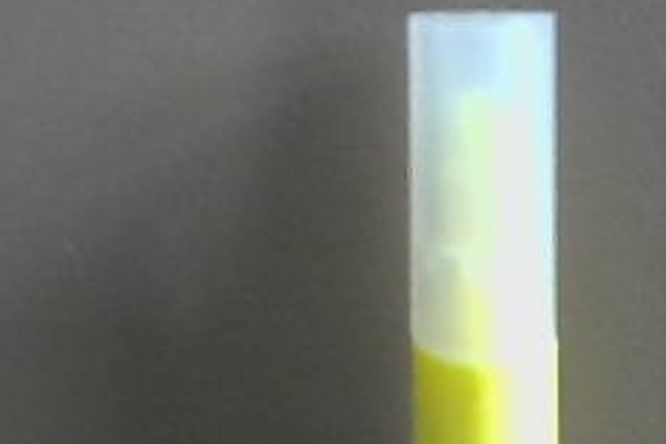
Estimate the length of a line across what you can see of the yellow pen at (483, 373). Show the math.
Actual size ≈ 1.3 cm
Edge pixels: (414, 374), (556, 373)
Apparent size = √((556 - 414)² + (374 - 373)²) = 142 px
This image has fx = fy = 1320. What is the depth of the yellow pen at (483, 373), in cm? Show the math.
Distance = focal length · actual size / apparent size = 1320 · 1.3 / 142 = 12.1 cm
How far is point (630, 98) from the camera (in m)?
0.150
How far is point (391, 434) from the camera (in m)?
0.151
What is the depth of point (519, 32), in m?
0.119
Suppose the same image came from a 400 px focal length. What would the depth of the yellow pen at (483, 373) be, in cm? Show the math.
Distance = focal length · actual size / apparent size = 400 · 1.3 / 142 = 3.7 cm
